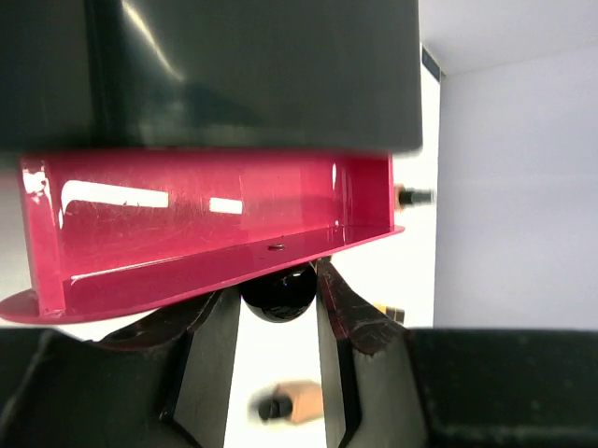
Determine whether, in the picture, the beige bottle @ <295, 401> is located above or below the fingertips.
Below.
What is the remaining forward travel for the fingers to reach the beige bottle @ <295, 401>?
Approximately 13 millimetres.
